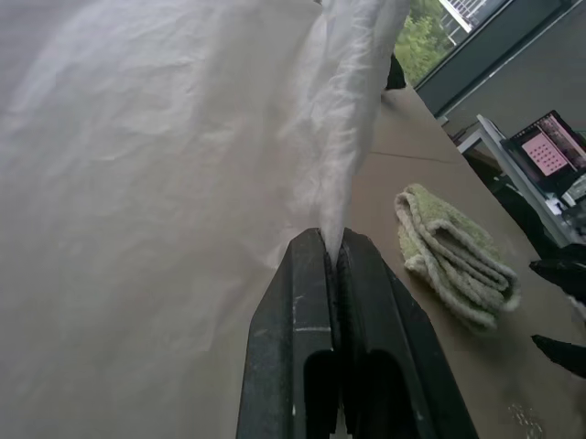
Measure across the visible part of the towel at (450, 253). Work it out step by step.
Physical size ≈ 15.3 cm
Endpoints: (396, 201), (509, 310)
Size in pixels = sqrt((509 - 396)^2 + (310 - 201)^2) = 157 px
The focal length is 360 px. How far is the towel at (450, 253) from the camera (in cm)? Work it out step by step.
Depth = focal length * physical size / size in pixels = 360 * 15.3 / 157 = 35.1 cm
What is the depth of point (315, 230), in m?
0.087
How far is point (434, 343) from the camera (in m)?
0.061
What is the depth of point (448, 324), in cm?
32.9
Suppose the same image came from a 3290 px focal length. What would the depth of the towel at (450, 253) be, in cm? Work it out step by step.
Depth = focal length * physical size / size in pixels = 3290 * 15.3 / 157 = 320.6 cm
